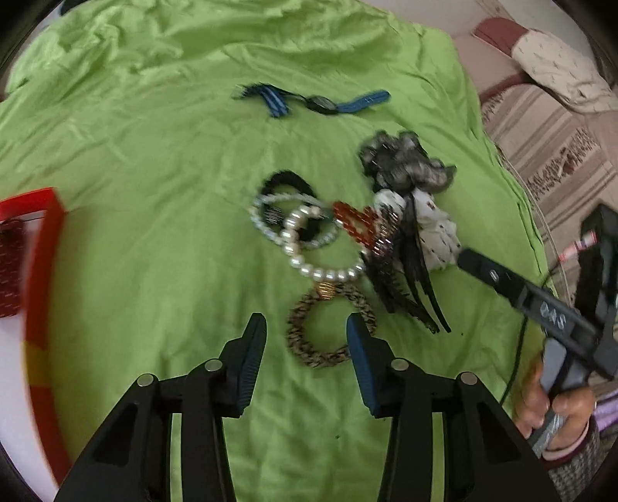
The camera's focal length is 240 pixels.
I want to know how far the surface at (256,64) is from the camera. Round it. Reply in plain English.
Estimated at 26 cm.

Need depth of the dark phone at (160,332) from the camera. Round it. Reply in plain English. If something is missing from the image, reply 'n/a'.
n/a

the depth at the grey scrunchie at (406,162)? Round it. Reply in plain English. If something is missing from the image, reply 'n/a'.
It's roughly 18 cm from the lens.

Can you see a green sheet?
Yes

